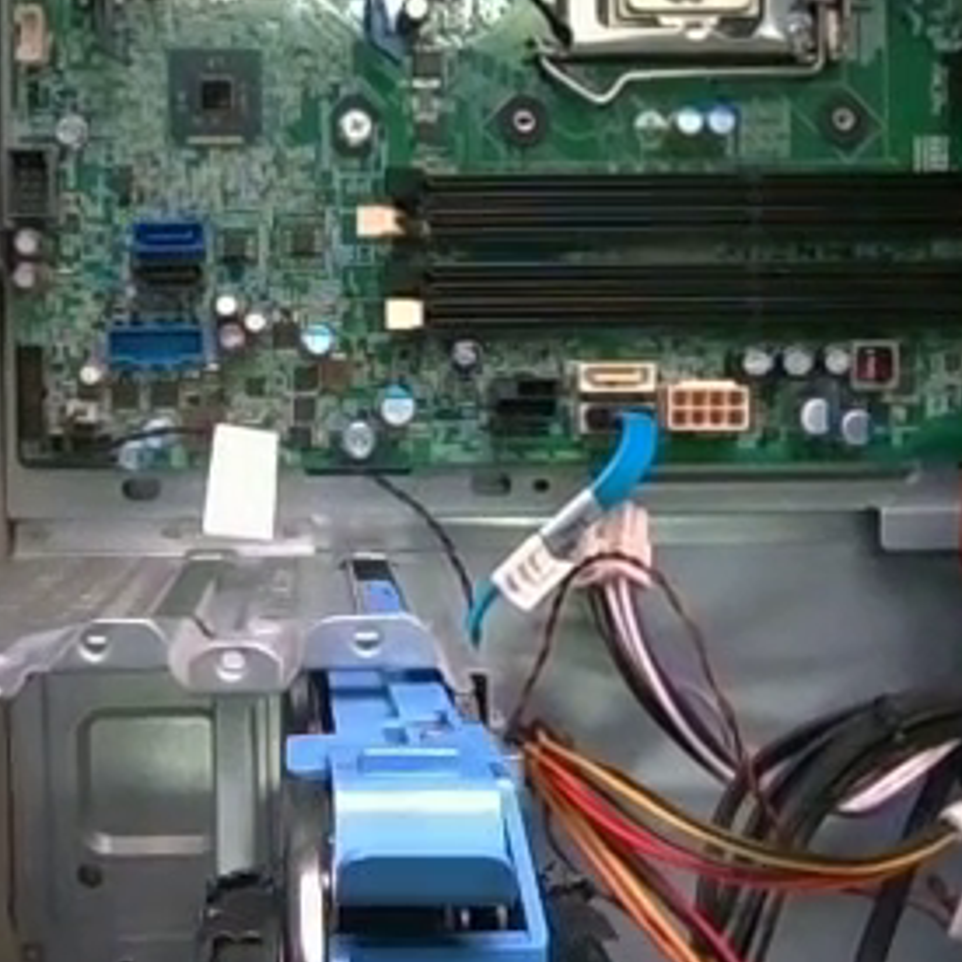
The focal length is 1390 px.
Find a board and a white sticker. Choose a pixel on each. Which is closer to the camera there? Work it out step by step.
Board: at (232, 85), depth ≈ 32.3 cm
White sticker: at (239, 467), depth ≈ 27.4 cm
Compare the depths: 27.4 < 32.3
Closer: white sticker
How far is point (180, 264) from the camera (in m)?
0.322
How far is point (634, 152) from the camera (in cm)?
32.3
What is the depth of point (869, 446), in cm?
32.5
